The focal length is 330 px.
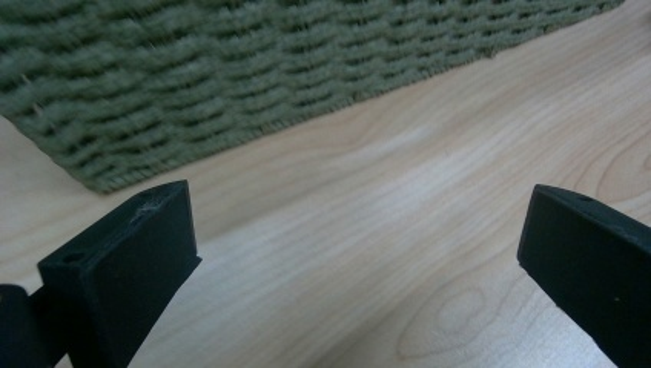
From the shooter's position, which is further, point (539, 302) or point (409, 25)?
point (409, 25)

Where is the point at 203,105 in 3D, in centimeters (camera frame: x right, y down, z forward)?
(-5.4, -3.5, 14.8)

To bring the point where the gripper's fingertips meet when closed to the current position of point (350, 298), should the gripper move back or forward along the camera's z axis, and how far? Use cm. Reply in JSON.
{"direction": "forward", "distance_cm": 2.5}

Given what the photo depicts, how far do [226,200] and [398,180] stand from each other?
0.281 feet

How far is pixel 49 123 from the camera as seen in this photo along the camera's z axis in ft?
0.41

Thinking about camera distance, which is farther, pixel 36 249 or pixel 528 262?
pixel 36 249

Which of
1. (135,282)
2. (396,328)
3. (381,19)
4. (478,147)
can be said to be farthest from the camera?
(478,147)

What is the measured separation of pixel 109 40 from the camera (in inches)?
4.42

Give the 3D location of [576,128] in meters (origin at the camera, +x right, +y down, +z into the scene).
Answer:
(0.142, -0.032, 0.187)

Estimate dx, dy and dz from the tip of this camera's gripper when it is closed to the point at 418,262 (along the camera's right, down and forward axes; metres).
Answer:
(0.031, 0.027, 0.033)

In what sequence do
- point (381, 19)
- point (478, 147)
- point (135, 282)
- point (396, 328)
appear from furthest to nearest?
1. point (478, 147)
2. point (381, 19)
3. point (396, 328)
4. point (135, 282)

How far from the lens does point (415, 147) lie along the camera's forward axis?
17.9 centimetres

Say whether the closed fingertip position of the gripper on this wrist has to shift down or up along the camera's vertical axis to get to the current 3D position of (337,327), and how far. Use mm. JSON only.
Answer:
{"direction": "down", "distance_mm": 50}

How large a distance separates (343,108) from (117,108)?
0.11 metres

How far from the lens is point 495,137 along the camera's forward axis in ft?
0.60

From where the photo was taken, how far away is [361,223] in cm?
15.6

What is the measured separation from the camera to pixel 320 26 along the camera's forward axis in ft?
0.48

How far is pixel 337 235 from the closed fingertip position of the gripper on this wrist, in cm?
4.3

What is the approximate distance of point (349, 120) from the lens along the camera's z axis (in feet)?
0.62

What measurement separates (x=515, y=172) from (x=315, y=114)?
10.9 centimetres

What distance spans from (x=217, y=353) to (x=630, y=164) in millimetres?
221

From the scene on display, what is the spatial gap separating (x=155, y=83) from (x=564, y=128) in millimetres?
209

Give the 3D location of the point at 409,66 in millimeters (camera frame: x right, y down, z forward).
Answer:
(48, -67, 190)

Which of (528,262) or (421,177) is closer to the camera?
(528,262)

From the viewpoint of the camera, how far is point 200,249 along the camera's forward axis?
149 millimetres

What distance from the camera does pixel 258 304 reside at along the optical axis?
0.14 m
